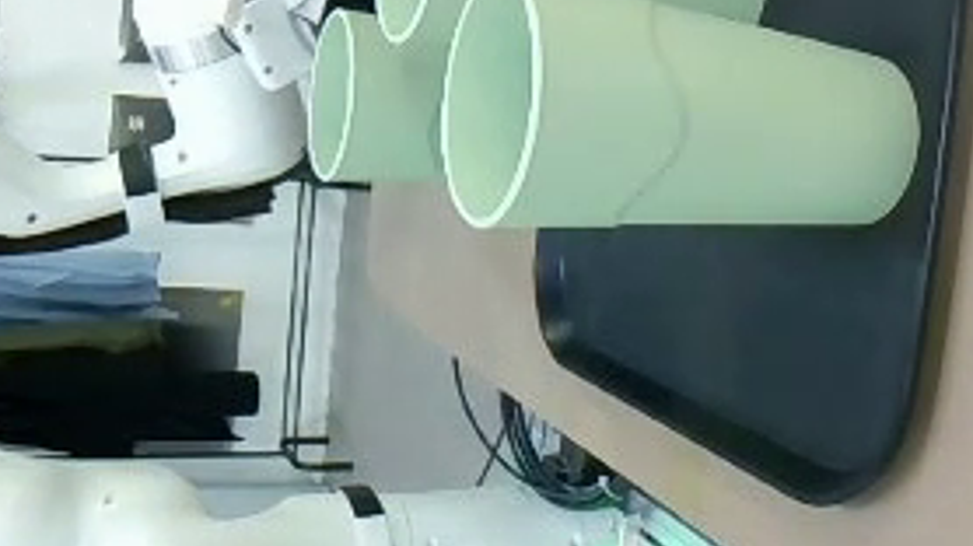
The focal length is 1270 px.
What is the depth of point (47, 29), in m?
3.991
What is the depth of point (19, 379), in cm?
409.2
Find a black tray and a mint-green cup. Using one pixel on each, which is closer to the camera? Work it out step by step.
Black tray: pixel (768, 341), depth ≈ 53.7 cm
Mint-green cup: pixel (603, 106), depth ≈ 38.6 cm
Comparison: 38.6 < 53.7
Closer: mint-green cup
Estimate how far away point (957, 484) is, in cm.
42.4
